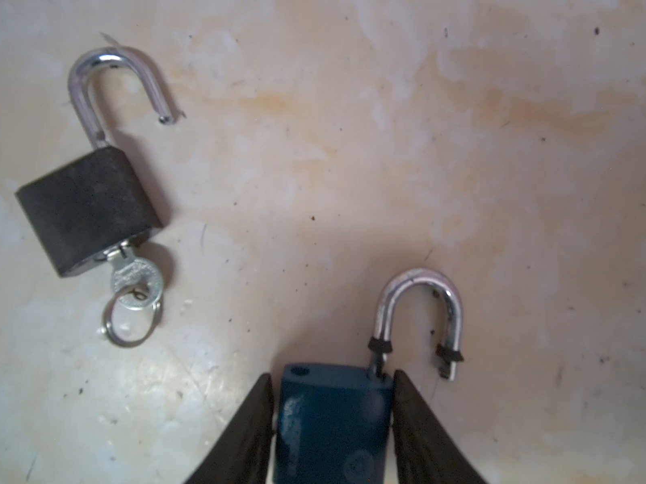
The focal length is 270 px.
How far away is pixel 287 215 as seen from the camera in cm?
9.7

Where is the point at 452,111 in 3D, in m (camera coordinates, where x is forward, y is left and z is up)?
(0.096, -0.047, 0.044)

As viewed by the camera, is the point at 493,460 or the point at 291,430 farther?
the point at 493,460

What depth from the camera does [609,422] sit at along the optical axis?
103 mm

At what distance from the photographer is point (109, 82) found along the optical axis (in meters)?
0.094

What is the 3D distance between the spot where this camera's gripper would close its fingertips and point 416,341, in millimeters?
37

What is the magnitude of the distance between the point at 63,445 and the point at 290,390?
0.285ft

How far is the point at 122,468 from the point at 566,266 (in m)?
0.176

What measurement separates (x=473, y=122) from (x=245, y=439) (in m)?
0.117

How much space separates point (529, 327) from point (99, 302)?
6.12 inches

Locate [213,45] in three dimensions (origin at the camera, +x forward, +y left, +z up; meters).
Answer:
(0.094, 0.038, 0.064)

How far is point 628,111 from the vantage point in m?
0.097

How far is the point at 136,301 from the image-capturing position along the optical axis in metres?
0.093

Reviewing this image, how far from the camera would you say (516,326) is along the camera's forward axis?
10.0 cm

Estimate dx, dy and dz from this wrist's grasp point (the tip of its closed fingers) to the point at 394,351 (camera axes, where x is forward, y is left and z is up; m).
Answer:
(0.005, -0.025, 0.011)

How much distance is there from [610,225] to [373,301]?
3.67 inches

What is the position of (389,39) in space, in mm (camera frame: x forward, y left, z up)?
(95, -23, 68)

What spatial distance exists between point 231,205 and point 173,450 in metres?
0.085

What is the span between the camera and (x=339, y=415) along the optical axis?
0.081m

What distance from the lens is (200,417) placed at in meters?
0.100

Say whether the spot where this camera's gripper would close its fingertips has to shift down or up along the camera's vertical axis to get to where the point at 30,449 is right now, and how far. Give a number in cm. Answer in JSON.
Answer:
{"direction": "down", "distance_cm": 2.0}

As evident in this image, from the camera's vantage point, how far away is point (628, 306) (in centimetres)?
10.1

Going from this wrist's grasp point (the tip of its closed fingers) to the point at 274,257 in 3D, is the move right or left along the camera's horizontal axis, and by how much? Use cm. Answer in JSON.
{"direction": "left", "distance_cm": 1.8}
